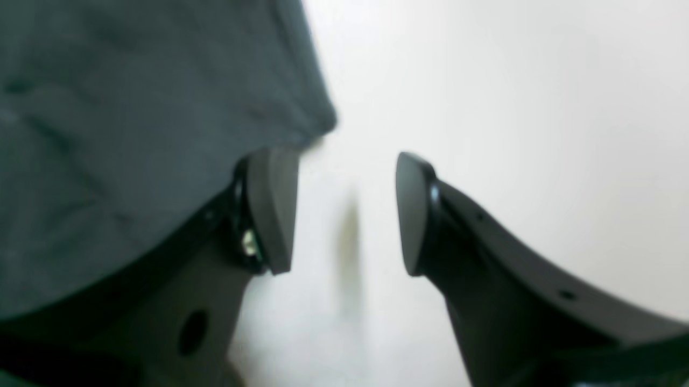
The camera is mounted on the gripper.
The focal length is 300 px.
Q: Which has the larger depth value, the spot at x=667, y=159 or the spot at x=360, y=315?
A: spot at x=667, y=159
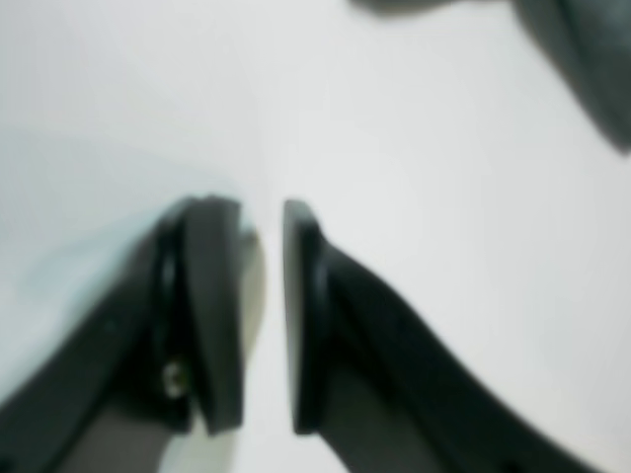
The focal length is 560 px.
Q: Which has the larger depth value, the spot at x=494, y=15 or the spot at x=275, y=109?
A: spot at x=494, y=15
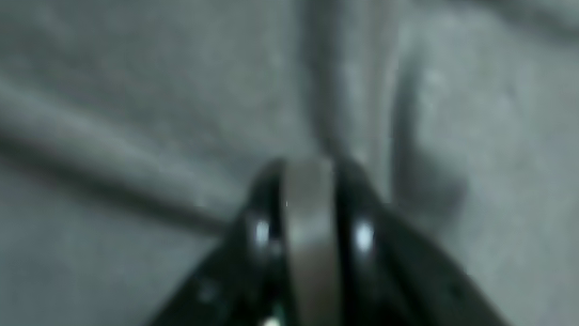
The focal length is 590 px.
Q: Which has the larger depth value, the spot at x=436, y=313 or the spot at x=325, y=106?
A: spot at x=325, y=106
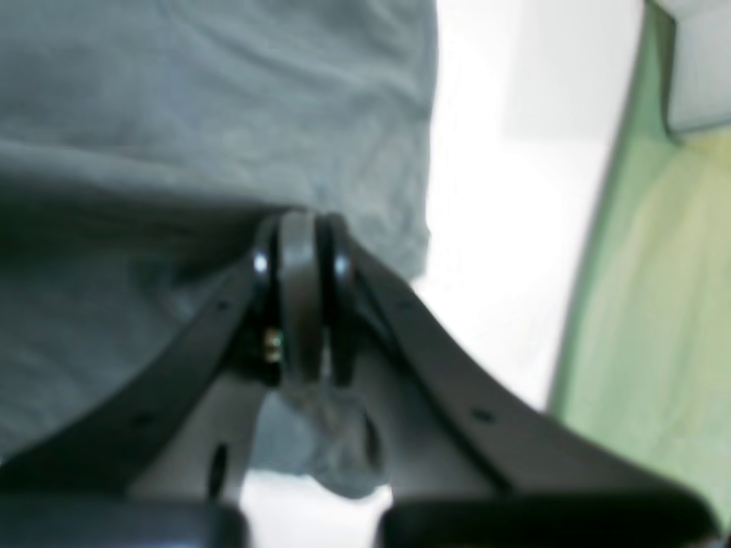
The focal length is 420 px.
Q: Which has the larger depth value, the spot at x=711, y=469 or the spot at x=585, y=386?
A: spot at x=711, y=469
